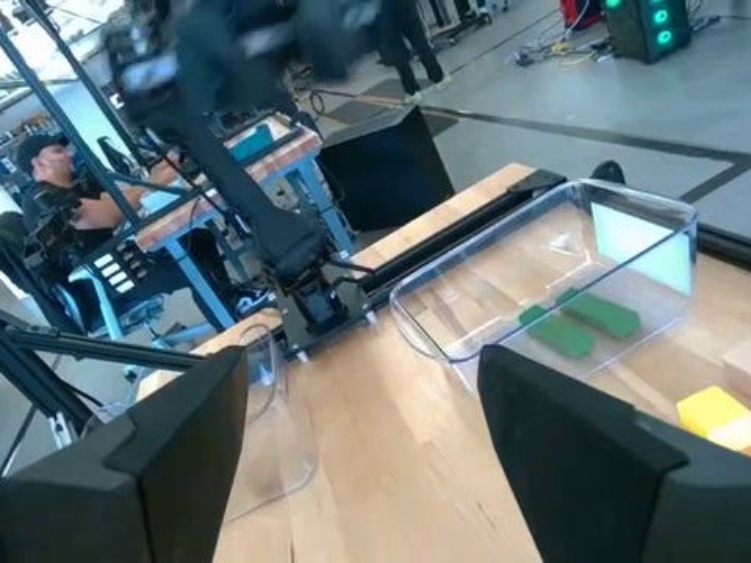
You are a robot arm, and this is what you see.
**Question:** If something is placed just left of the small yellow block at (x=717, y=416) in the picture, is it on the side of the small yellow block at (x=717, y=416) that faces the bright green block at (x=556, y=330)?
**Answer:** yes

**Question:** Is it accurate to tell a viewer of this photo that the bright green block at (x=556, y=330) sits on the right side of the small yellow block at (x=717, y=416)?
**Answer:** no

